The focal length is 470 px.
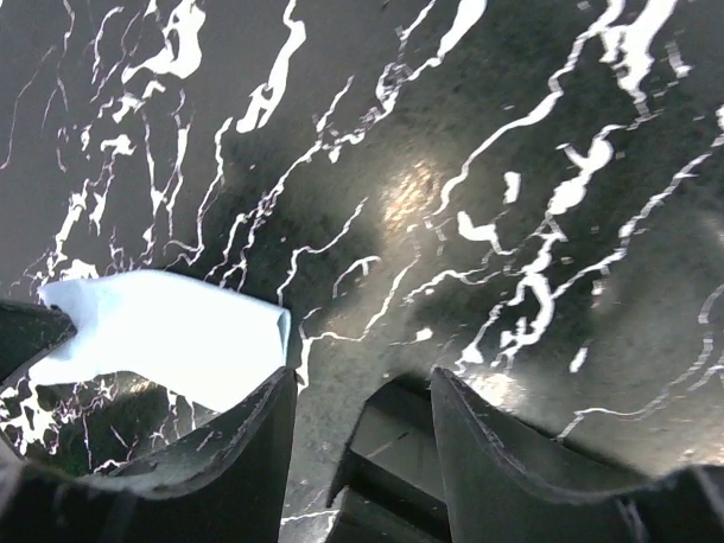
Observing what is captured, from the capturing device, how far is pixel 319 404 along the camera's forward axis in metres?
0.225

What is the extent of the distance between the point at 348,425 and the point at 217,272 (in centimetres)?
9.8

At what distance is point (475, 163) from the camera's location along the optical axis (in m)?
0.174

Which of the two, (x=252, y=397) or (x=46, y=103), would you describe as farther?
(x=46, y=103)

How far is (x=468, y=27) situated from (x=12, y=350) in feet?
0.740

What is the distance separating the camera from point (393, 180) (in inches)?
7.38

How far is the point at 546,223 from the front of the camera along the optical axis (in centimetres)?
16.9

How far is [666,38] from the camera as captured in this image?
0.144 m

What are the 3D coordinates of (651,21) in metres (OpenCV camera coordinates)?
(0.091, -0.079, 0.144)

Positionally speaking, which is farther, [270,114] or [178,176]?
[178,176]

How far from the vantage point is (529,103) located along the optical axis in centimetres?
16.2

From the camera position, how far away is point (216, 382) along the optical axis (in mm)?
240

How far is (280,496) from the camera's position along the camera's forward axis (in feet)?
0.377

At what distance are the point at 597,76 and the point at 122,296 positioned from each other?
0.235m

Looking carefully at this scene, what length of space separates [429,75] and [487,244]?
0.067 meters

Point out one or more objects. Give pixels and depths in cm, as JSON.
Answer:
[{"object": "case", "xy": [388, 462], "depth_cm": 18.9}]

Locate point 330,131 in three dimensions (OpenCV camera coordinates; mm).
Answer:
(-13, -58, 193)

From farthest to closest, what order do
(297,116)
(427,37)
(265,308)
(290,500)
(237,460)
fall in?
(290,500) > (265,308) > (297,116) > (427,37) > (237,460)
